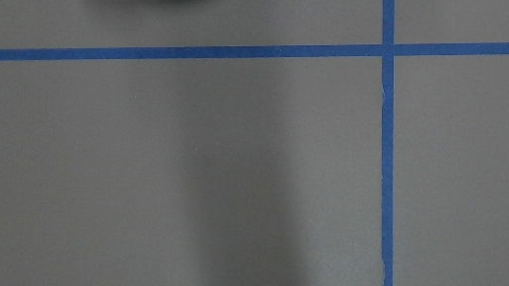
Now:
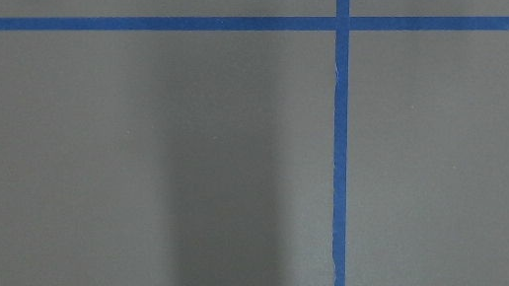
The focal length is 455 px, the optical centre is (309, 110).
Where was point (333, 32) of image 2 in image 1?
[380, 57]
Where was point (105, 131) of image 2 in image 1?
[175, 149]
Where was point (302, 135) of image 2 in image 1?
[353, 149]
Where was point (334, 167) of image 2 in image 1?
[382, 177]
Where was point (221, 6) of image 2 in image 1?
[279, 36]
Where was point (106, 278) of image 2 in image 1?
[177, 281]
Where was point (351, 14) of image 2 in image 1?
[395, 41]
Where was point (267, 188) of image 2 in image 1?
[322, 197]
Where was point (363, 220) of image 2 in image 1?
[408, 224]
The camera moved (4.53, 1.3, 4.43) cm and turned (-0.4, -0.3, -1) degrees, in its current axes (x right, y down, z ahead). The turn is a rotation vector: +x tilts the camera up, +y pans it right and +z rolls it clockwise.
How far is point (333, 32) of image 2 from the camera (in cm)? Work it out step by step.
Same point in image 1: (380, 57)
Lens distortion: small
Without the rotation = (380, 57) rotated by (0.4, 0.3, 1) degrees = (383, 55)
Parallax in x = 383 - 333 = 50 px
Pixels from centre = 383 - 309 = 74 px
Depth = (focal length * move right - pixels from centre * move ahead) / parallax = (455 * 4.53 - 74 * 4.43) / 50 = (2061.15 - 327.82) / 50 = 1733.33 / 50 = 34.7 cm
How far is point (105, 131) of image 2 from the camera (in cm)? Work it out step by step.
Same point in image 1: (175, 149)
Lens distortion: small
Without the rotation = (175, 149) rotated by (0.4, 0.3, 1) degrees = (177, 143)
Parallax in x = 177 - 105 = 72 px
Pixels from centre = 177 - 309 = -132 px
Depth = (focal length * move right - pixels from centre * move ahead) / parallax = (455 * 4.53 - (-132) * 4.43) / 72 = (2061.15 - (-584.76)) / 72 = 2645.91 / 72 = 36.7 cm
